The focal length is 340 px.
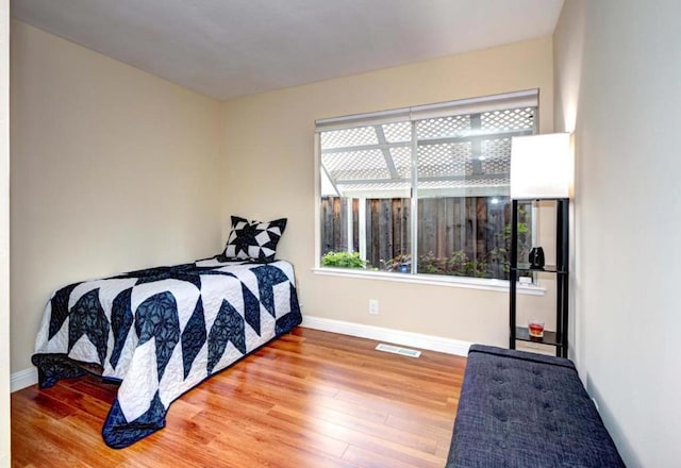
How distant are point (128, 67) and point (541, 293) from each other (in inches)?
143

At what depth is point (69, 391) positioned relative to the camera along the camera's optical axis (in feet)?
6.97

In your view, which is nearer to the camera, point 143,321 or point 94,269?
point 143,321

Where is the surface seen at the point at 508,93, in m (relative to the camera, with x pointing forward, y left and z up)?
(2.46, -1.22, 1.03)

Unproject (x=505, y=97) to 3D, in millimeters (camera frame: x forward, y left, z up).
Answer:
(2463, -1208, 998)

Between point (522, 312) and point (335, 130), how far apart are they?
2169 millimetres

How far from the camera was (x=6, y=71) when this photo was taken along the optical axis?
0.97 meters

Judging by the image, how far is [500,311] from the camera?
8.31 feet

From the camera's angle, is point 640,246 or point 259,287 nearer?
point 640,246

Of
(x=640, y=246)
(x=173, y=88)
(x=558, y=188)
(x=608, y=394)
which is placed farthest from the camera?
(x=173, y=88)

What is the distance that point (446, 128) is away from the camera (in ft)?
9.04

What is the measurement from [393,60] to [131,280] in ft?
8.31

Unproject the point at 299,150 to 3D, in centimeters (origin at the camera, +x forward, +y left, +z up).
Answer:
(328, 40, 81)

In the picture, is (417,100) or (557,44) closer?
(557,44)

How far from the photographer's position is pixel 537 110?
95.2 inches

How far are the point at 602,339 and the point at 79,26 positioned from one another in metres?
3.38

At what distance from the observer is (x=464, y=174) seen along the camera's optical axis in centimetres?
270

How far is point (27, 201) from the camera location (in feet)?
7.11

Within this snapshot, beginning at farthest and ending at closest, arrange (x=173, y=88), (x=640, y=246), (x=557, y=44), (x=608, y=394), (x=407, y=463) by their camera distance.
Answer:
(x=173, y=88) → (x=557, y=44) → (x=407, y=463) → (x=608, y=394) → (x=640, y=246)

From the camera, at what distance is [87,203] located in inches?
98.7

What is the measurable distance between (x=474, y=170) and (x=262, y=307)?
201 centimetres

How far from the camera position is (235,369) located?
242cm

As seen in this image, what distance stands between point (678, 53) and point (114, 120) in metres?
3.23
